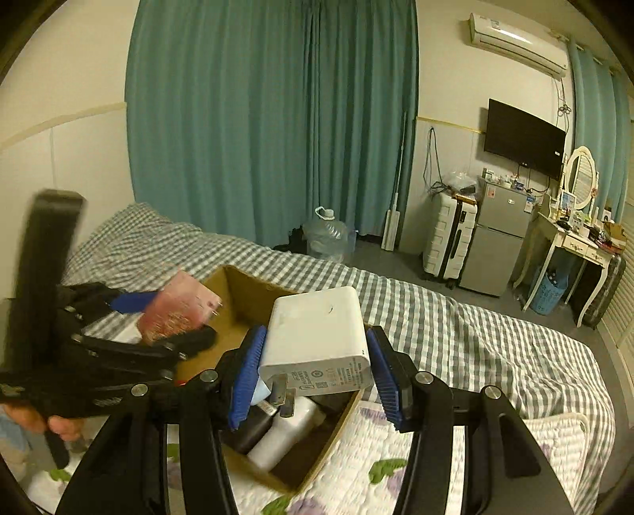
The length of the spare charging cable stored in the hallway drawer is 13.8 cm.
Question: The floral quilt seen at (396,455) — depth?
Answer: 213 mm

Question: How far from the camera would you say the spot seen at (285,435) is?
Answer: 217 mm

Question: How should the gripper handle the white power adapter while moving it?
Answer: Grip its sides firmly but gently.

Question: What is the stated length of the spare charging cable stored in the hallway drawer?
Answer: 13.8 cm

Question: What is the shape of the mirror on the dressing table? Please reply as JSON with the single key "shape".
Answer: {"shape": "oval"}

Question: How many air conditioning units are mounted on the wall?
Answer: One

